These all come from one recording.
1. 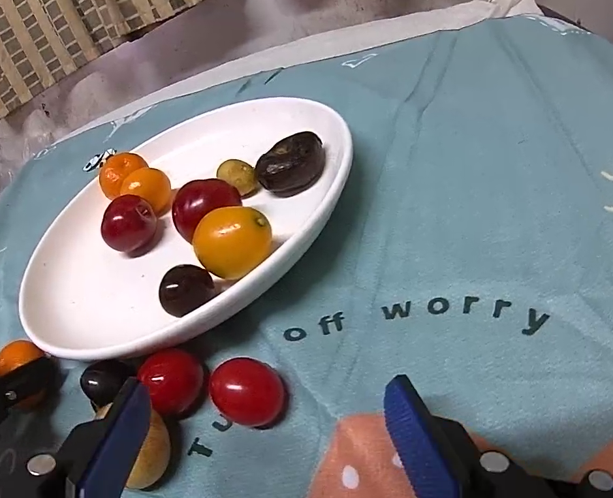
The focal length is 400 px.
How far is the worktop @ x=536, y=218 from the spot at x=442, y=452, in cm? 14.1
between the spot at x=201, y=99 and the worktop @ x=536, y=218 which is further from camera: spot at x=201, y=99
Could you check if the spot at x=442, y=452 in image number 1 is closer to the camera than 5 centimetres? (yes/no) no
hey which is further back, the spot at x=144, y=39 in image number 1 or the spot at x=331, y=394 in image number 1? spot at x=144, y=39 in image number 1
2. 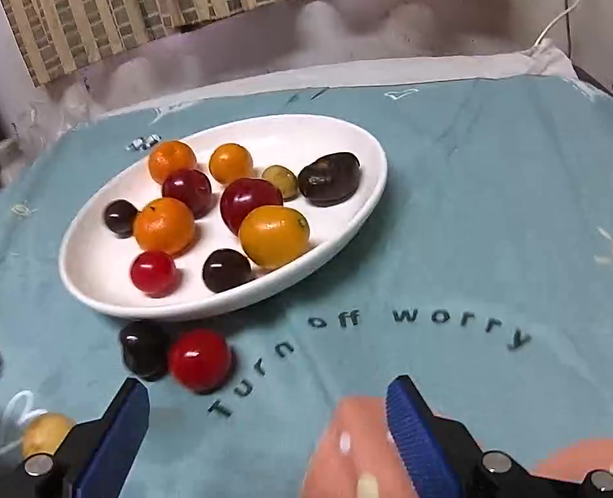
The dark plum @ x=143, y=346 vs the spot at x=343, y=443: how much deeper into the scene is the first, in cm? 4.3
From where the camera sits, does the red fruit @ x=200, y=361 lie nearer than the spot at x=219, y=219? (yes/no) yes
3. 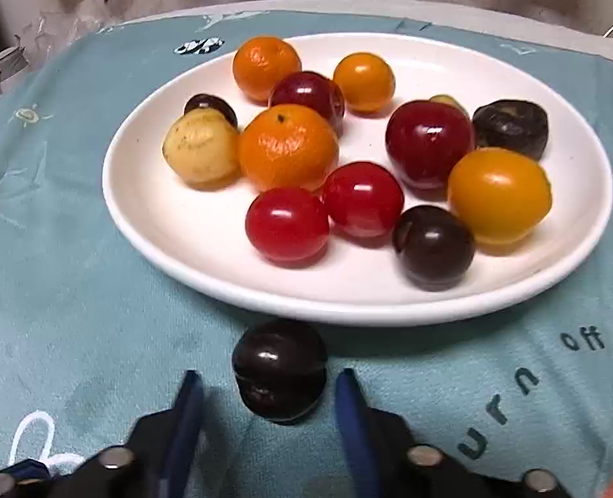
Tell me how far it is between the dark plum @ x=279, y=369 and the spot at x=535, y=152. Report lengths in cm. 17.2
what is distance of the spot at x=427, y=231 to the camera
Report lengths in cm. 12.8
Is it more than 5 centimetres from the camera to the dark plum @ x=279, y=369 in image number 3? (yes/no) yes
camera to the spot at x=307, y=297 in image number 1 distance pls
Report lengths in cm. 19.6
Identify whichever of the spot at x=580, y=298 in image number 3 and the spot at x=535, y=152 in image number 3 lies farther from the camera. spot at x=535, y=152 in image number 3
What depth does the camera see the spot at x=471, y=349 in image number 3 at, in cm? 12.9
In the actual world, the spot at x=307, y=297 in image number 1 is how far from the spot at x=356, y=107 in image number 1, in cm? 19.3
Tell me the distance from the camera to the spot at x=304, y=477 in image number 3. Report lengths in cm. 10.6
